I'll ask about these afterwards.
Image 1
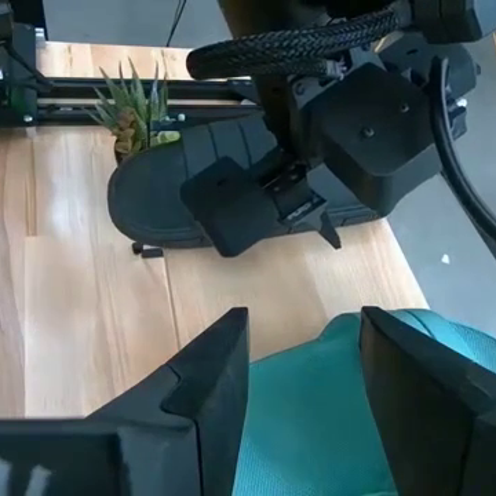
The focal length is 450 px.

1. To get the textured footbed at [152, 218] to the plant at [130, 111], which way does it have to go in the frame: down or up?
Up
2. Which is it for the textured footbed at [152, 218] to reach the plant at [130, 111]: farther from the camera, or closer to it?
Farther
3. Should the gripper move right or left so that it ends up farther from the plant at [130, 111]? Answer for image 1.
Right
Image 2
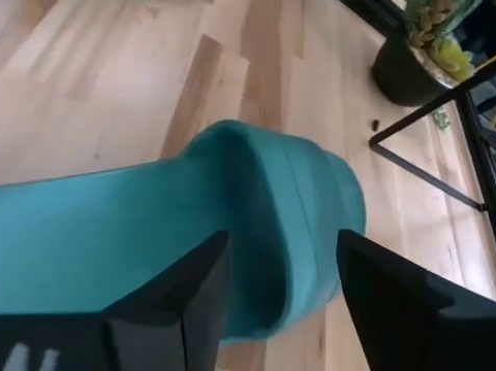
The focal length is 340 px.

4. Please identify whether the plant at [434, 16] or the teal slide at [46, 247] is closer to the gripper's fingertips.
The teal slide
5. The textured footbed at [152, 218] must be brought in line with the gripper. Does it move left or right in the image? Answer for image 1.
Right
